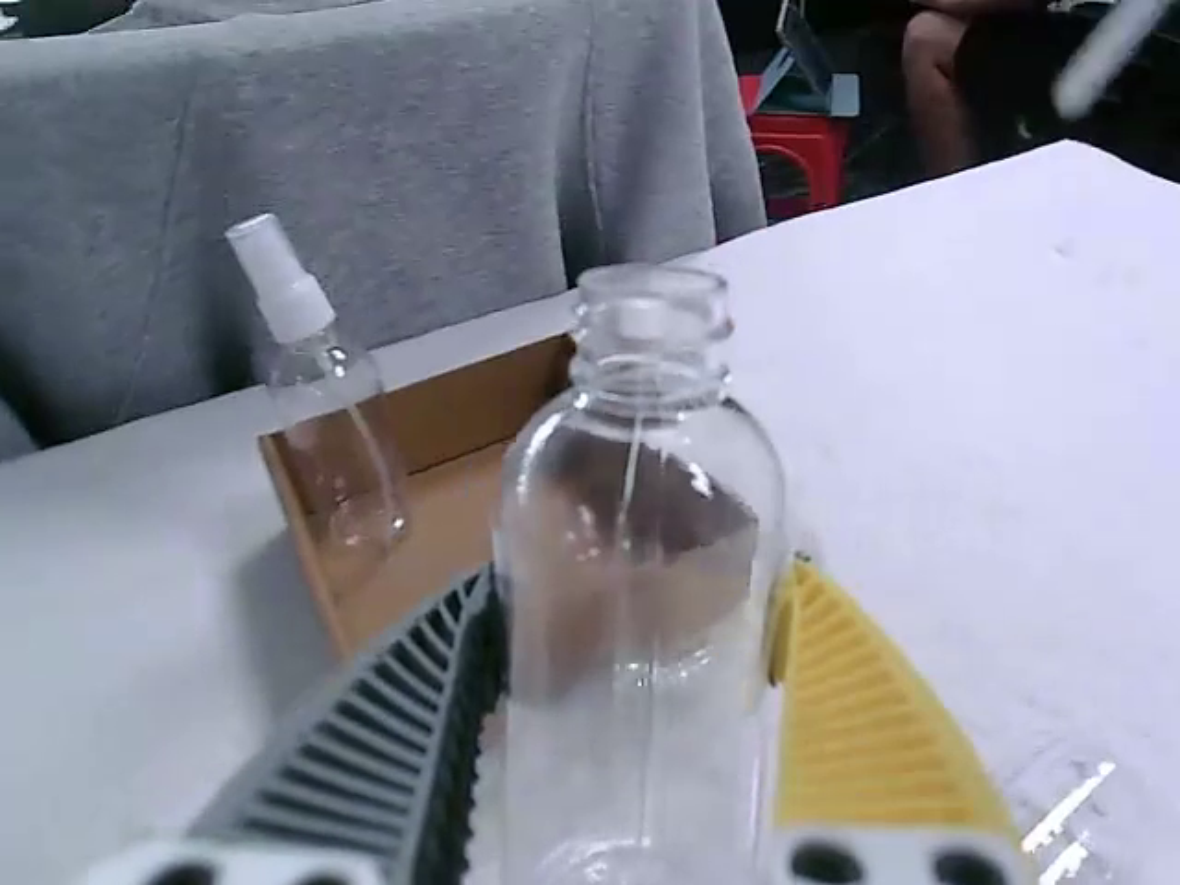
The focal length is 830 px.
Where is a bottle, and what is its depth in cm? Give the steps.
Location: (640, 542)
Endpoints: (496, 575), (778, 575)
Span in pixels = 778 − 496 = 282 px
Physical span ≈ 4.1 cm
Depth = focal length × physical span / span in pixels = 830 × 4.1 / 282 = 12.1 cm
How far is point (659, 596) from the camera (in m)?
0.114
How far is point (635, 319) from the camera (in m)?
0.116
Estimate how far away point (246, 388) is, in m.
0.565
